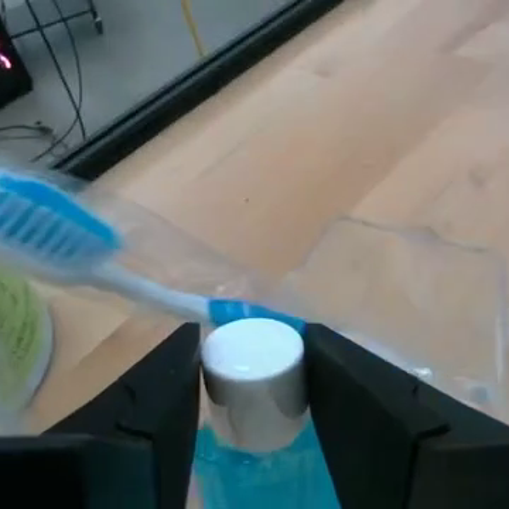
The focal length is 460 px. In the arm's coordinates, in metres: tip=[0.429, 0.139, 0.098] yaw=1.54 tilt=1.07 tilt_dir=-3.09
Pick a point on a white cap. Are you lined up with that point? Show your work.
White cap: pixel (249, 352)
Where the gripper would land, going straight down: (249, 338)
Error right in the image ≈ 0.000 m
Error up in the image ≈ -0.008 m
Image right, in the arm's axes = (cos(yaw), sin(yaw)) = (cos(1.54), sin(1.54)) = (0.031, 1.000)
Image up, in the arm's axes = (-sin(yaw), cos(yaw)) = (-1.000, 0.031)
Move = error right × image right + error up × image up = 0.000 × (0.031, 1.000) + (-0.008) × (-1.000, 0.031) = (0.008, 0.000) m
New position = tip + move = (0.429, 0.139) + (0.008, 0.000) = (0.437, 0.139) m
Length of the move = √(0.008² + 0.000²) = 0.008 m
Lined up (within 0.02 m)? 0.008 < 0.02, so yes
